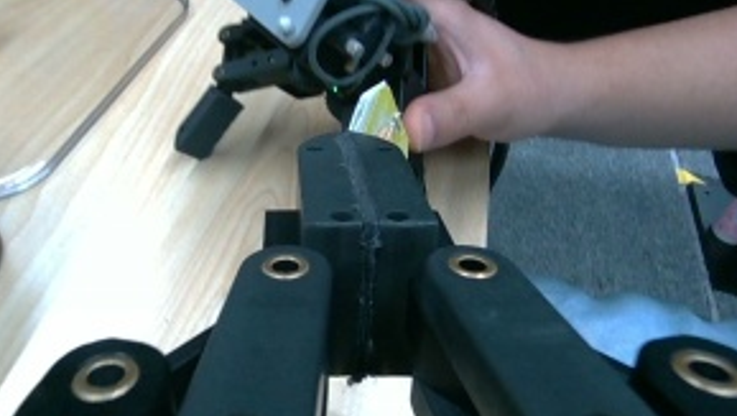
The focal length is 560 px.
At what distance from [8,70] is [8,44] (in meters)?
0.032

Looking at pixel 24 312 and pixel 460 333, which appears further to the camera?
pixel 24 312

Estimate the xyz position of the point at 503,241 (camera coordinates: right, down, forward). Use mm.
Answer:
(275, 68, 1186)

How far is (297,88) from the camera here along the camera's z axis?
0.277 meters

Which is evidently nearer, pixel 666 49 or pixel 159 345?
pixel 159 345

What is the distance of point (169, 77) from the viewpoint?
1.155 feet

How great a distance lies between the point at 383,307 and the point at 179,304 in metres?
0.179

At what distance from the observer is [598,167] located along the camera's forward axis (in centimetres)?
138.9

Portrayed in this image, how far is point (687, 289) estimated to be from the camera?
1.173 m

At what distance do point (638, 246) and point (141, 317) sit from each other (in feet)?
3.930

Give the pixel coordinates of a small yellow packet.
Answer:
(378, 116)

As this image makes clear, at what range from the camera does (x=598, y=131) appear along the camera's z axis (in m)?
0.310

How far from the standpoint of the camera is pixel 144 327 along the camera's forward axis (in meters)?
0.235

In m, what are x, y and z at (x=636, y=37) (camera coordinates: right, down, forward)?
(0.140, -0.090, 0.306)

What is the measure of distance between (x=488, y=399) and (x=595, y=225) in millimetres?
1283

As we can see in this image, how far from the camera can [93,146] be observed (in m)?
0.300

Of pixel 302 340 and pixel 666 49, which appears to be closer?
pixel 302 340

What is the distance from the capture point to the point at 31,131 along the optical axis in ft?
0.980
